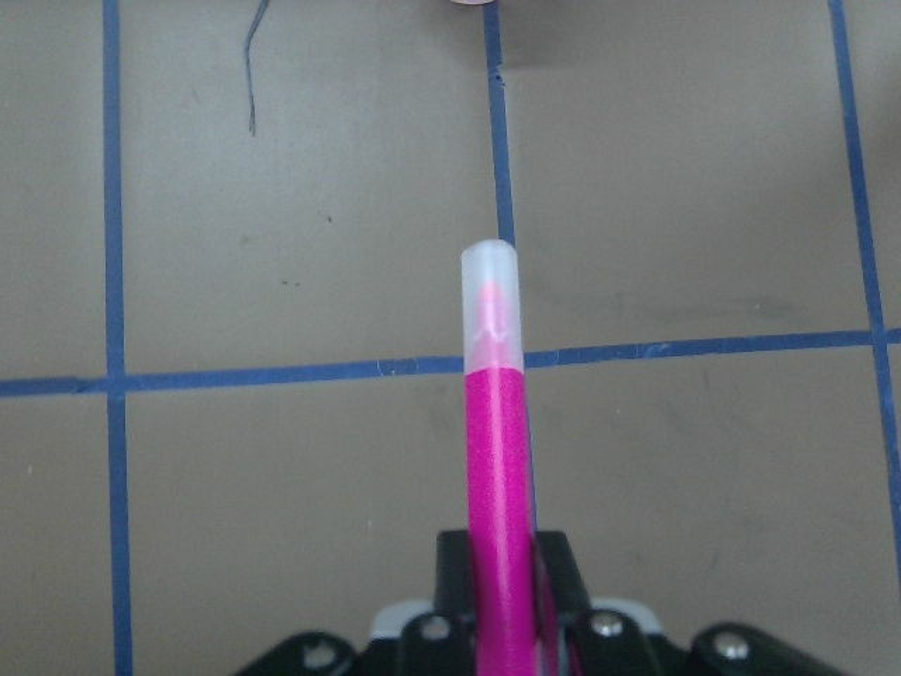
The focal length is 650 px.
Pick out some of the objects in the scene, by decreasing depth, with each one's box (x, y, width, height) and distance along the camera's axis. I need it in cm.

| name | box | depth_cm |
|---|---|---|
| blue thread | [483, 3, 34, 243] | 41.6 |
| blue thread | [103, 0, 29, 676] | 40.3 |

